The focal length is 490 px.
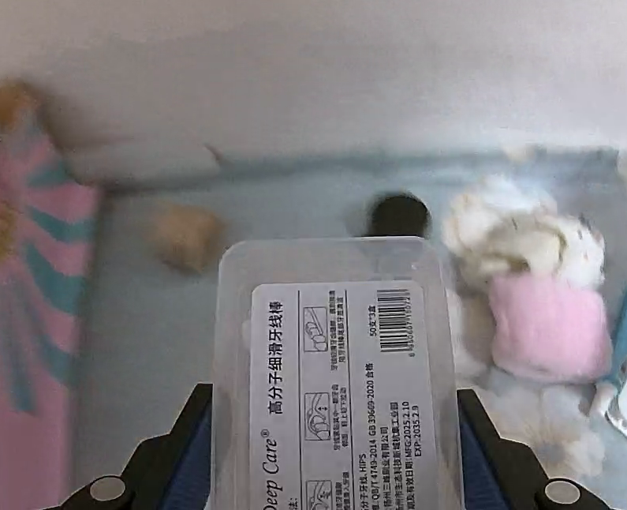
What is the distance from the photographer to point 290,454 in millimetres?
100

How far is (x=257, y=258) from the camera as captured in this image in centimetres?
12.5

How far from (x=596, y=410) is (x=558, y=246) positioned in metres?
0.105

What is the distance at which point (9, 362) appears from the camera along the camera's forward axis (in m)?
0.182

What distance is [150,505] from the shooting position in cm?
7.1

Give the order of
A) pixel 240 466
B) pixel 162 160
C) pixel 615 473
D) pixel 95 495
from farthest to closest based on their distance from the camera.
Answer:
pixel 162 160, pixel 615 473, pixel 240 466, pixel 95 495

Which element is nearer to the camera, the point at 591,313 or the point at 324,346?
the point at 324,346

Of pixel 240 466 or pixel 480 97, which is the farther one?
pixel 480 97

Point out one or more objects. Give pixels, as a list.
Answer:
- clear floss-pick box (333, 424)

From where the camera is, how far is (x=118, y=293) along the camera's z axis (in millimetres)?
278

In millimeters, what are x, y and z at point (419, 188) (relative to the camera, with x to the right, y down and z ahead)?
(73, -47, 332)

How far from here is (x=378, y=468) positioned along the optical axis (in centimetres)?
9.9

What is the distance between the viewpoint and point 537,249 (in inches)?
11.04

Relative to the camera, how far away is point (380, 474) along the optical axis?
0.321ft

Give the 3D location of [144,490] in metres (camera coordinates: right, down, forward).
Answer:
(-0.030, 0.040, 0.074)

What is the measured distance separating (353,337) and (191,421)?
0.043 metres

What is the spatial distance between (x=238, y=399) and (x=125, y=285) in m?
0.201

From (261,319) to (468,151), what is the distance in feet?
0.855
